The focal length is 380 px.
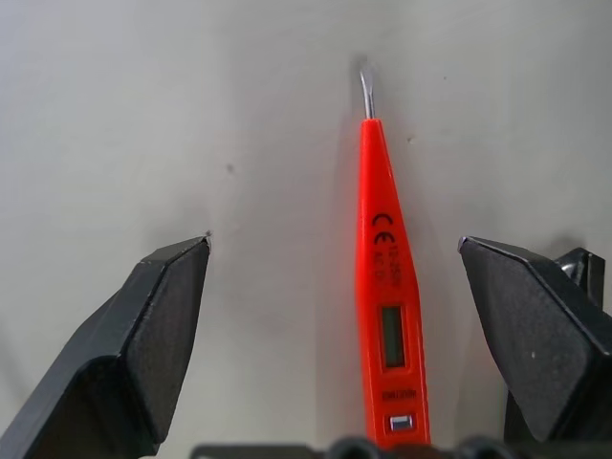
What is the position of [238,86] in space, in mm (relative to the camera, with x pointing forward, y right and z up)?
(106, -19, 41)

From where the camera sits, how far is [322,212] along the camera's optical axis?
111 mm

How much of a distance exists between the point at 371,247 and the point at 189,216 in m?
0.052

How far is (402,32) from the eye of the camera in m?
0.106

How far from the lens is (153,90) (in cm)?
10.5

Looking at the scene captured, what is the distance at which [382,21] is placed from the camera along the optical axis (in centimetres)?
10.6

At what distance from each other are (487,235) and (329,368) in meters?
0.062

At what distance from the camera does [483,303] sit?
0.305 feet

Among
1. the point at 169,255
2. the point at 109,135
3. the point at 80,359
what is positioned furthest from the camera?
the point at 109,135

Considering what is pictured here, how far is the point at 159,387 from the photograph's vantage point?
0.232 feet

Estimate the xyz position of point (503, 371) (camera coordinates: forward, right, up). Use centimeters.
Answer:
(8.4, 4.4, -3.1)

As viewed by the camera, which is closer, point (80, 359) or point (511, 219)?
point (80, 359)

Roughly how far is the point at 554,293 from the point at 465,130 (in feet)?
0.189

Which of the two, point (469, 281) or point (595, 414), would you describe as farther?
point (469, 281)

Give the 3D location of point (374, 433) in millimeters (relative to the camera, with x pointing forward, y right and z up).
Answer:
(104, 19, -56)

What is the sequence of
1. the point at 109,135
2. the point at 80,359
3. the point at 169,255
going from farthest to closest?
the point at 109,135, the point at 169,255, the point at 80,359

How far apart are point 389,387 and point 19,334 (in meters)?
0.108

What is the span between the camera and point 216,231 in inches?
4.31

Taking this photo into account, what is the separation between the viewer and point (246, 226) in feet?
0.360

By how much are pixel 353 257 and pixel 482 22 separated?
7.7 cm

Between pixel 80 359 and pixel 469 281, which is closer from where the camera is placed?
pixel 80 359

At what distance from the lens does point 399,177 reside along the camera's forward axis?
0.110 m
